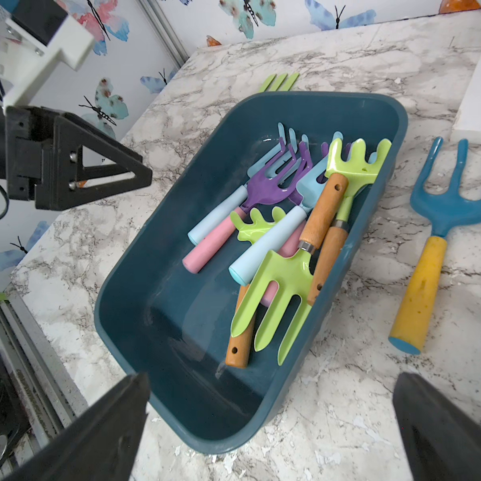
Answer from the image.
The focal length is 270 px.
- In the image, which direction should the pink handle near (196, 259) be nudged to increase its distance from the yellow handle near (415, 311), left or right?
- left
- After a horizontal flip of the image, would the yellow handle near (415, 311) sit on the right side of the pink handle near (196, 259)?
- no
- Suppose a leash fixed at the camera lets a toy go as far as the yellow handle near (415, 311) at most. Could the toy get to the pink handle near (196, 259)?
- no
- To make 'the pink handle near (196, 259) is ___ the camera than the yellow handle near (415, 311)' true, which would you put in the blank, closer to or farther from?
- farther from
